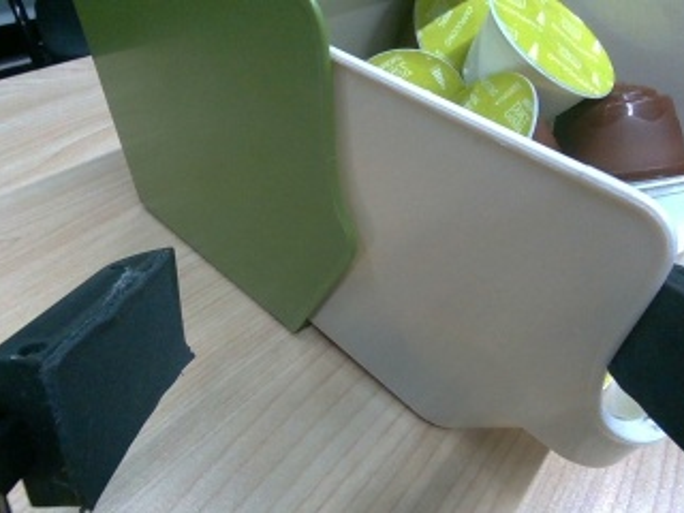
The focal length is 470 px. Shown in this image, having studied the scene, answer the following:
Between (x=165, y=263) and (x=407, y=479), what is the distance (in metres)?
0.11

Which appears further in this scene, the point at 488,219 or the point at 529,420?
the point at 529,420

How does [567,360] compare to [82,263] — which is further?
[82,263]

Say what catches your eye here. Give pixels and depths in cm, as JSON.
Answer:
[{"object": "white drawer wall", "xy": [494, 266], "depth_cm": 8.7}]

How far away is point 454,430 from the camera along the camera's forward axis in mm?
161

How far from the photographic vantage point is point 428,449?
0.514ft

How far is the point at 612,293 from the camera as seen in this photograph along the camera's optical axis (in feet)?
0.24

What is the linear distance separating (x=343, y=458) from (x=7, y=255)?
18.2 centimetres

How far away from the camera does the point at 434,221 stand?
0.304 feet

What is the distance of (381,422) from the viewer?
0.536 feet

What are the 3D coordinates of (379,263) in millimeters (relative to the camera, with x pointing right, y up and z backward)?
(10, -2, -121)

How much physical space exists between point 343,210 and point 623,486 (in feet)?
0.42

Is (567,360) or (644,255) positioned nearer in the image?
(644,255)

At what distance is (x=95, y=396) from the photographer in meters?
0.07

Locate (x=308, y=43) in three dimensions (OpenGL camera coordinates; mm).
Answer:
(-7, 46, -99)

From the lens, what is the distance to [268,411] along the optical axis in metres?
0.17

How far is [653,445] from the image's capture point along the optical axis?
159mm
